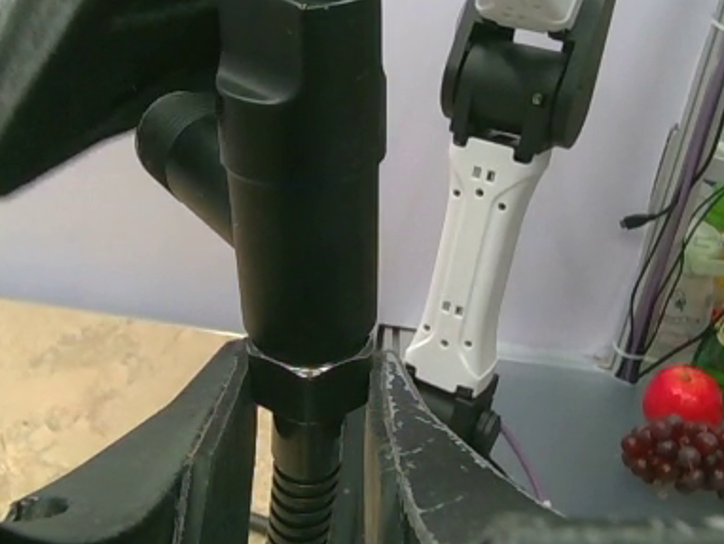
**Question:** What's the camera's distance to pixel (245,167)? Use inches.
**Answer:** Roughly 4.2in from the viewpoint.

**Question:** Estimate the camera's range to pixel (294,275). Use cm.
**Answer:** Somewhere near 11.4cm.

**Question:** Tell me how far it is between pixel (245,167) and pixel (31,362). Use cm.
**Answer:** It comes to 76.1cm.

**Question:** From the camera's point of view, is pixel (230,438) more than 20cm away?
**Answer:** no

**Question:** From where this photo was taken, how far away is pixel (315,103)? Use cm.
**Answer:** I'd estimate 10.0cm.

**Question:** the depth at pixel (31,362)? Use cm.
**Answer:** I'd say 78.1cm.

